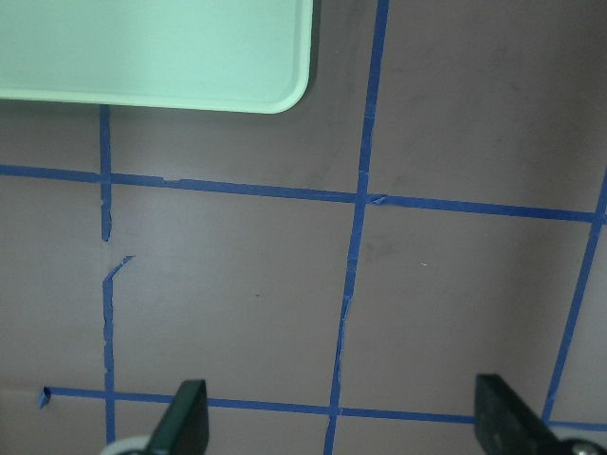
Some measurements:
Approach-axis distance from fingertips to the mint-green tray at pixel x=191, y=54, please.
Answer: Approx. 24.7 cm
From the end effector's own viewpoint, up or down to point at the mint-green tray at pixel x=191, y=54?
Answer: Up
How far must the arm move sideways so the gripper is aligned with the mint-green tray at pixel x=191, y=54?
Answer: Left by 11.5 cm
